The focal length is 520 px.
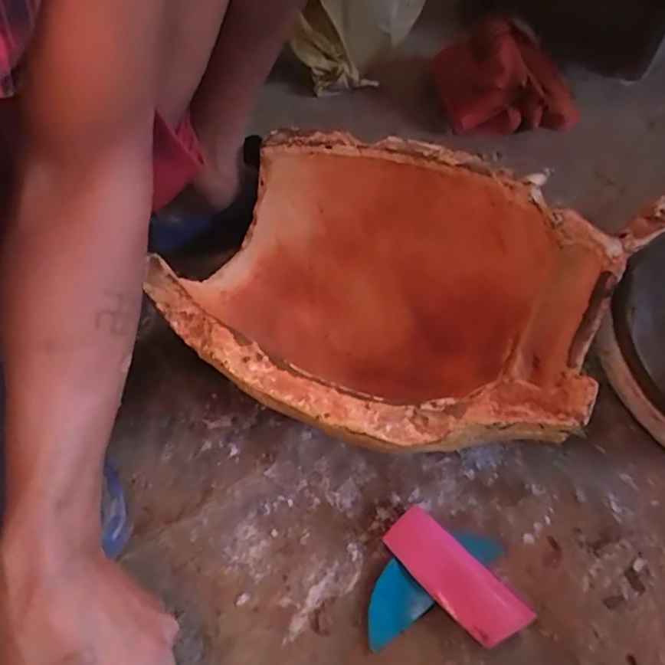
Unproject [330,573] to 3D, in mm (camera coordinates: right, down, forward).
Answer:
(-1, 182, 396)

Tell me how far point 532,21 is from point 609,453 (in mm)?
665

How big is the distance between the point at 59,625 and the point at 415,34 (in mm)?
931

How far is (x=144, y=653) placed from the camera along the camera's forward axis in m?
0.300

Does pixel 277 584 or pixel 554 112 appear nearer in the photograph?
pixel 277 584

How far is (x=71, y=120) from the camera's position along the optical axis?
0.270m

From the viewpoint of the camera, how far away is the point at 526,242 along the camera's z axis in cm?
44.5

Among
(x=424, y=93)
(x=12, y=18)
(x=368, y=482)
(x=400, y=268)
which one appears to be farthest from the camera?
(x=424, y=93)

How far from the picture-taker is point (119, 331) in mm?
324

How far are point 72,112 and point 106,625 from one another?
278 mm

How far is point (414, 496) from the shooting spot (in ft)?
1.417

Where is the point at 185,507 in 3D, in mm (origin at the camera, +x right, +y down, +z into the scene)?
(-121, 143, 429)

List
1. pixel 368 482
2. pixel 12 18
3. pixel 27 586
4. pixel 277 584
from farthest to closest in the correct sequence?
pixel 368 482
pixel 277 584
pixel 27 586
pixel 12 18

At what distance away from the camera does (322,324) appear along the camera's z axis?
1.739 feet

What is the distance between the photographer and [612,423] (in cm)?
48.0

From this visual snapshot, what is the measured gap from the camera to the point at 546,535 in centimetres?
41.4

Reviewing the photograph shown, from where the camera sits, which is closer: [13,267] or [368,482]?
[13,267]

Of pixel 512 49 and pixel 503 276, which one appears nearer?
pixel 503 276

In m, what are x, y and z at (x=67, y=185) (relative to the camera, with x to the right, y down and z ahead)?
(-0.146, -0.081, 0.288)

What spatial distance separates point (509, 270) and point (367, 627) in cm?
31.1

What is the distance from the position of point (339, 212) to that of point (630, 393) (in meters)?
0.315

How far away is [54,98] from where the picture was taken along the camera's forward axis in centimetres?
26.3

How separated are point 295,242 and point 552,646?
1.332ft
